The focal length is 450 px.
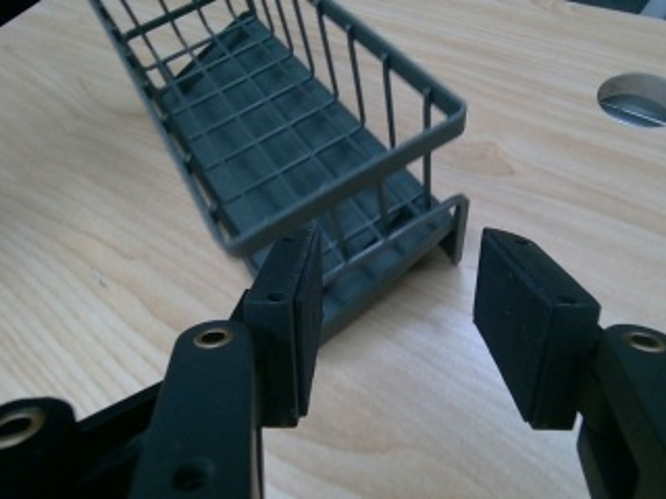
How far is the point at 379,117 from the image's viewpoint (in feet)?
0.980

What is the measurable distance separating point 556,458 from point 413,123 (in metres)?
0.205

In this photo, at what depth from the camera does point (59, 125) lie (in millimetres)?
358

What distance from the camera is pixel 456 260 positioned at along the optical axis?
22.7cm

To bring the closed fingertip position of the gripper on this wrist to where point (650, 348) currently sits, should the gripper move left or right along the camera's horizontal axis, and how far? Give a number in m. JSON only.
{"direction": "right", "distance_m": 0.032}

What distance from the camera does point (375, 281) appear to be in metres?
0.208

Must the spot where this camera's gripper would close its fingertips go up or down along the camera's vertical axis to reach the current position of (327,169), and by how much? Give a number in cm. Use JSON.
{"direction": "up", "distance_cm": 5.0}

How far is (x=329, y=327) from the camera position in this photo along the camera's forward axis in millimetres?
210

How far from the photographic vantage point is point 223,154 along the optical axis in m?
0.271

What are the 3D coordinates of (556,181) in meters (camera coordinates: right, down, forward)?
(0.126, -0.038, 0.245)

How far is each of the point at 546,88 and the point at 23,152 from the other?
1.227 ft

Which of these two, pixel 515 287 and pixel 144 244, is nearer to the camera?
pixel 515 287

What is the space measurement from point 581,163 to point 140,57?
35.6 cm

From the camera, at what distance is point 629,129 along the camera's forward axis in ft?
0.832

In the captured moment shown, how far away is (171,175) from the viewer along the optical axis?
12.05 inches

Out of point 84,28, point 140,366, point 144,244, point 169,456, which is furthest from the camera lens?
point 84,28

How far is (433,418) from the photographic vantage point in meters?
0.193

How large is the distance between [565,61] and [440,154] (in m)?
0.118

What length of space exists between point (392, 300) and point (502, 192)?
9.0 centimetres

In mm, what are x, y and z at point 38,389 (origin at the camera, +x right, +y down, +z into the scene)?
(-150, 72, 240)

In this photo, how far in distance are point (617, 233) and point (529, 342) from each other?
0.595ft

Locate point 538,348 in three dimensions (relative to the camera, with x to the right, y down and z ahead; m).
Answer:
(0.036, 0.017, 0.076)

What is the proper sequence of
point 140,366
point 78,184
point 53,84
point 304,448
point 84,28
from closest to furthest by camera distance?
point 304,448, point 140,366, point 78,184, point 53,84, point 84,28

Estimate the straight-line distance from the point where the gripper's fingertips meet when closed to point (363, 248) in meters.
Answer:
0.104

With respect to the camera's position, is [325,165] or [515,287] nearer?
[515,287]

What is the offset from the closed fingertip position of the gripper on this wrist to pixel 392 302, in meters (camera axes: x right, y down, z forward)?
(0.014, 0.020, 0.115)

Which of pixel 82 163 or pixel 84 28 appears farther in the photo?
pixel 84 28
